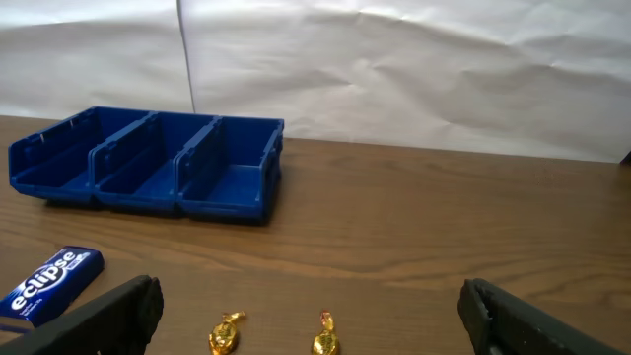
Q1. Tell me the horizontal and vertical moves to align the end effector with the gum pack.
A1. You point straight at the gum pack after moving 8.8in left and 5.1in down.

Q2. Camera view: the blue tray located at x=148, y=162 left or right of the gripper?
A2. Measured against the claw, the blue tray lies left.

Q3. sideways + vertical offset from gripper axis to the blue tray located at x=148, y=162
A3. To center the blue tray located at x=148, y=162 on the tool axis, the gripper moves 9.5in left and 4.7in down.

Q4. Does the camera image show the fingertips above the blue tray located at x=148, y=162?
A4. No.

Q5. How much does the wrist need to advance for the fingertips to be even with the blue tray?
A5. Along the tool axis, the blue tray sits beyond the tool tip by 13.3in.

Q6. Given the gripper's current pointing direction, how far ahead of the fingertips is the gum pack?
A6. The remaining forward travel before the fingers are even with the gum pack is 4.7in.

